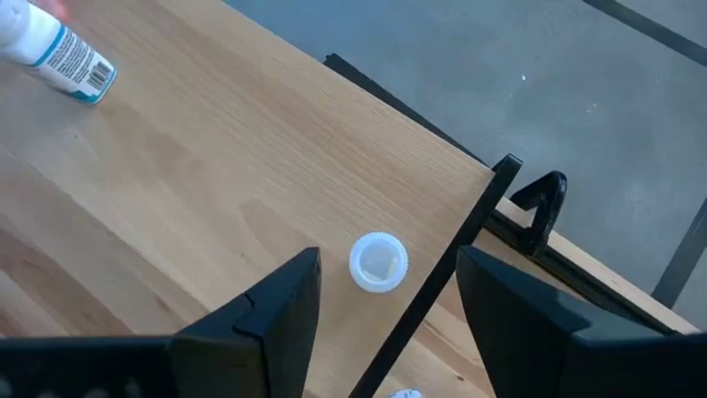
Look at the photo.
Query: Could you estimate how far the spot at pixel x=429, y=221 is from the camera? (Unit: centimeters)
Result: 25.4
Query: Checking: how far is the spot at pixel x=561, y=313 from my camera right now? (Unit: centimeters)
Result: 6.5
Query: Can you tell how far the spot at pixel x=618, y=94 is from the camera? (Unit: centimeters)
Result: 136.5
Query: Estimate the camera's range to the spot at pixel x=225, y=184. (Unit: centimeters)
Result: 26.6
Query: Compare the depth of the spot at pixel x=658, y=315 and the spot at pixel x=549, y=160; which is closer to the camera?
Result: spot at pixel x=658, y=315
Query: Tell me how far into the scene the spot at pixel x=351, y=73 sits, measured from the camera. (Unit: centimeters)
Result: 86.9
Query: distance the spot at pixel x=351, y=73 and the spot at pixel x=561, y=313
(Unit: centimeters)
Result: 87.1
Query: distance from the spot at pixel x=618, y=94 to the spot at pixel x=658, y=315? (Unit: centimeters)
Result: 132.5
